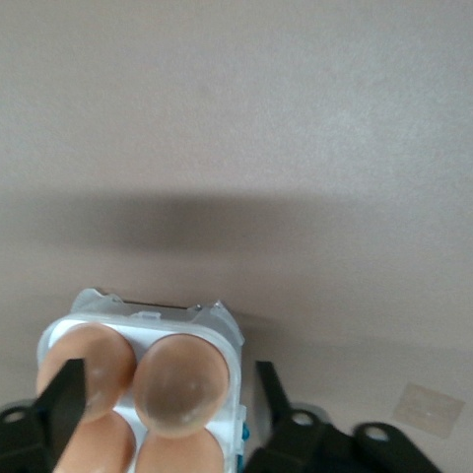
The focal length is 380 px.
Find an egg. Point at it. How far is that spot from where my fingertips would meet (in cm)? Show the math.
Where the fingertips would meet: at (172, 376), depth ≈ 16.4 cm
Egg: at (103, 349), depth ≈ 16.4 cm
Ahead = object depth - fingertip depth = 16.4 - 16.4 = 0.0 cm
Right of the fingertips ≈ -2.9 cm
Down from the fingertips ≈ -1.2 cm
Distance = √(ahead² + right² + down²) = √(0.0² + (-2.9)² + (-1.2)²) = 3.1 cm
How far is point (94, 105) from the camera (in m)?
0.201
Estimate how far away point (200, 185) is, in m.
0.199
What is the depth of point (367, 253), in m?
0.190
